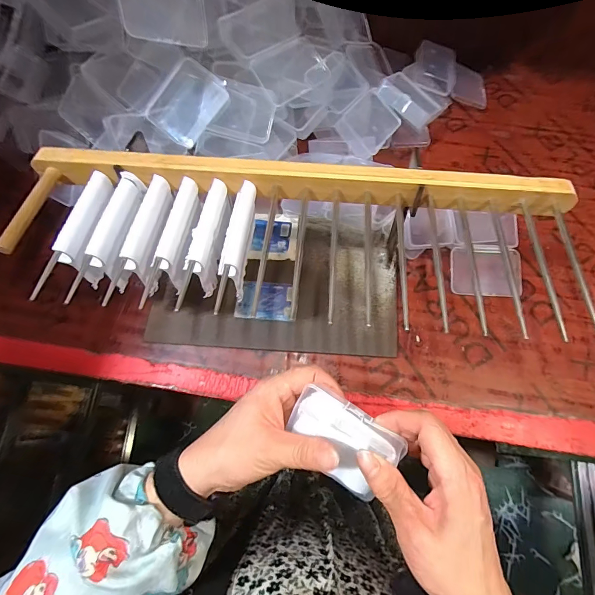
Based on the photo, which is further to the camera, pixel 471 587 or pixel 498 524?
pixel 498 524

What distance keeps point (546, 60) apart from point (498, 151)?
191 mm

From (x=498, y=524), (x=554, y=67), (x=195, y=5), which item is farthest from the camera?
(x=498, y=524)

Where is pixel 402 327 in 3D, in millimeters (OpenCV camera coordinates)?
(126, 34, 413)

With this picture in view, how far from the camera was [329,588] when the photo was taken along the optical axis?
0.290 meters

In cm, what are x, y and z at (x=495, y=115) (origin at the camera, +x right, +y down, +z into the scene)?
(30.4, -28.0, 51.0)

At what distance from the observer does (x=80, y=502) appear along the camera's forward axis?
0.264 metres

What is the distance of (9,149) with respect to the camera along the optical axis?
1.678 feet

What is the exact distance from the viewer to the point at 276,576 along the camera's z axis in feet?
0.971

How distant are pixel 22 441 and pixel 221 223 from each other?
2.468ft

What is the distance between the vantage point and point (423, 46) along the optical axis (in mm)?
494

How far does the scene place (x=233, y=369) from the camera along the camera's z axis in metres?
0.414

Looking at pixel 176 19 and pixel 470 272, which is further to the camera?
pixel 470 272

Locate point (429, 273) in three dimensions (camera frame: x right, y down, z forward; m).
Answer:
(0.171, -0.031, 0.439)

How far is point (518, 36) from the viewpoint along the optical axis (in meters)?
0.511

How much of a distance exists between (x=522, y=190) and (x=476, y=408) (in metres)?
0.233

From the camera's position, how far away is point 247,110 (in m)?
0.422

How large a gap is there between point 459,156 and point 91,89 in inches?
19.93

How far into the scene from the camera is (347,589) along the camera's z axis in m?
0.296

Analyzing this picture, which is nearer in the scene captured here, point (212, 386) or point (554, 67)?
point (212, 386)

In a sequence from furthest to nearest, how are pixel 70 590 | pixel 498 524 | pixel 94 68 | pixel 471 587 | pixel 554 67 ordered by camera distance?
pixel 498 524 > pixel 554 67 > pixel 94 68 > pixel 70 590 > pixel 471 587

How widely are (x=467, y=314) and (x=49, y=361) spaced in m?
0.505

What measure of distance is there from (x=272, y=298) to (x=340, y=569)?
0.899 feet
